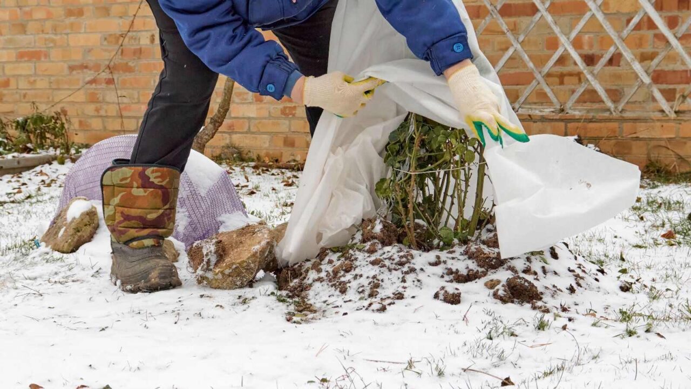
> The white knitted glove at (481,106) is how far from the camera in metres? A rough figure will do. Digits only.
2.4
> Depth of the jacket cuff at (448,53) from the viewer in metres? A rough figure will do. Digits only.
2.5
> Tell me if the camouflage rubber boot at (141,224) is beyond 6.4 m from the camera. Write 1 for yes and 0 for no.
0
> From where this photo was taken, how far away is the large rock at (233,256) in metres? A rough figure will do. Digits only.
2.7
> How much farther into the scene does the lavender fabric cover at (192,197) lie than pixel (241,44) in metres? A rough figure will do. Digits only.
0.7
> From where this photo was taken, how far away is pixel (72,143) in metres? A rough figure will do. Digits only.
5.5
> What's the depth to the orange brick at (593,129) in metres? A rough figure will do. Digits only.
4.5
